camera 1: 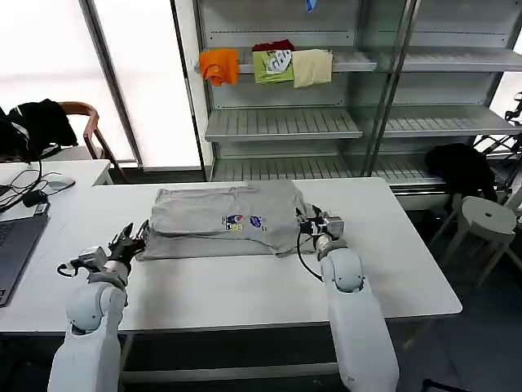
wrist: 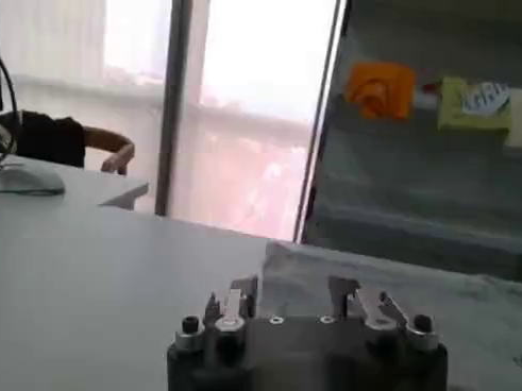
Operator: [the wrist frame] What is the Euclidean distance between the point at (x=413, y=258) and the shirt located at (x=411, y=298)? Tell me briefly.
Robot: Roughly 109 centimeters.
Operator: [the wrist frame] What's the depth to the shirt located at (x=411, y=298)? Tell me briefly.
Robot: Around 42 centimeters.
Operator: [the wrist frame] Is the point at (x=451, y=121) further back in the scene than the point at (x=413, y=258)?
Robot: No.
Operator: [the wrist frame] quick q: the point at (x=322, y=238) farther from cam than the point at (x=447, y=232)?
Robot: Yes.
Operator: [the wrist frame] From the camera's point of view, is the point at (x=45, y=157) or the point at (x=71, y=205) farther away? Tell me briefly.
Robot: The point at (x=45, y=157), I'd say.
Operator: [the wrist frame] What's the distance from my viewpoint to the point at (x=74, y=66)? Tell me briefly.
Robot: 173 centimeters.
